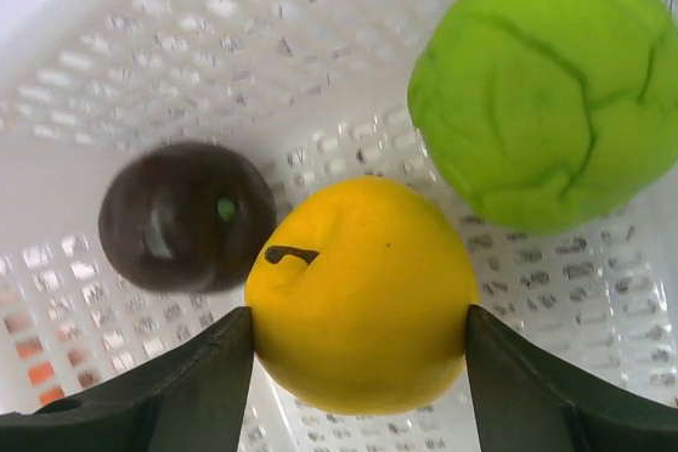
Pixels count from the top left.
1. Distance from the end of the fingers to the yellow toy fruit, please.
about 0.9 inches
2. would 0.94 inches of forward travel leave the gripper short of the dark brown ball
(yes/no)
yes
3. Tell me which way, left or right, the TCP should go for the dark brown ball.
left
